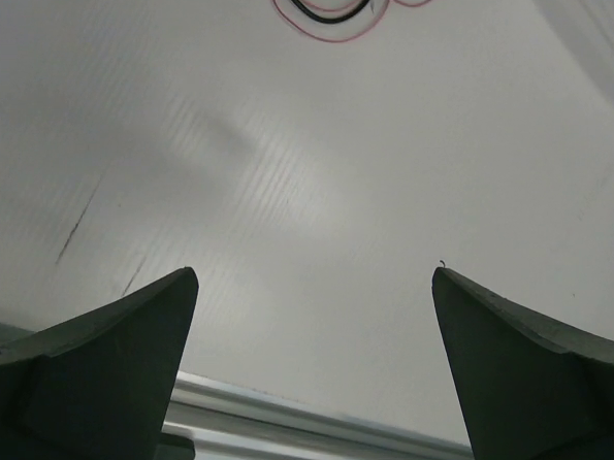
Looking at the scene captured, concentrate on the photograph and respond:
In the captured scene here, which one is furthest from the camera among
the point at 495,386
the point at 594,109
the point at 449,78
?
the point at 594,109

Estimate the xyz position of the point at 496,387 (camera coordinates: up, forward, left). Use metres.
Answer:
(-0.038, 0.096, -0.046)

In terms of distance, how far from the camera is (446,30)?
0.266 m

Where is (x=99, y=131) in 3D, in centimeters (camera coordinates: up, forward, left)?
(5.2, 21.6, 11.0)

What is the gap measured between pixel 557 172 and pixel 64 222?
37.6 cm

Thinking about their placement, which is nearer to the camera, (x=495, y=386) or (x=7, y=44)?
(x=495, y=386)

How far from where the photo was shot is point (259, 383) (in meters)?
0.305

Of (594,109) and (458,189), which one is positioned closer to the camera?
(458,189)

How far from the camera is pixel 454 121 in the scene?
0.956 ft

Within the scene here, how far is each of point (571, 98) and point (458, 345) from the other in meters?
0.300

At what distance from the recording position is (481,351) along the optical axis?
0.105 m

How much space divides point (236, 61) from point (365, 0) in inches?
3.47

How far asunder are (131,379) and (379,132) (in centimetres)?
22.1

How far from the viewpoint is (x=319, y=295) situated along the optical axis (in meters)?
0.299

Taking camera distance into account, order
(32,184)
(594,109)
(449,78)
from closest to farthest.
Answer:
1. (32,184)
2. (449,78)
3. (594,109)

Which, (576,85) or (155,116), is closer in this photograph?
(155,116)

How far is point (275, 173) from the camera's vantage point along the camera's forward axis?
25.7cm

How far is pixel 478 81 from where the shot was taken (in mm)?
288

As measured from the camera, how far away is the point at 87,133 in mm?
214

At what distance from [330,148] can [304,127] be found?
2.2 cm

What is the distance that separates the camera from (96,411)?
0.084 m

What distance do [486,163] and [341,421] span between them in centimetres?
24.8

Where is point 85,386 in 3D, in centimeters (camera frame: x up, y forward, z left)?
(-3.1, 8.0, 4.4)
